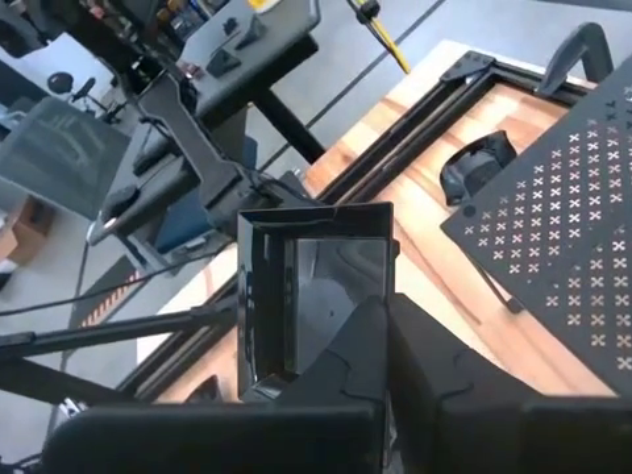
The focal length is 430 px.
How far does pixel column 391, row 23 lie from the point of view of this shot, in m? Roughly is fine. ~2.8 m
Tell me the distance from the camera to pixel column 544, row 55. [m] Roughly is fine. ~1.7 m
Of pixel column 202, row 235 and the square mini plate at column 316, row 302, which lies nearer to the camera? The square mini plate at column 316, row 302
How far back from the lens is pixel column 487, row 171, in m? Roughly is fine. ~0.5 m
At what distance from the camera does pixel column 572, row 329 appear, in m? Roughly is fine. ~0.2 m
the depth at pixel column 341, row 45, in m? Roughly is fine. ~3.1 m
what depth is pixel column 522, row 45 at
[m] Roughly is fine. ~1.9 m
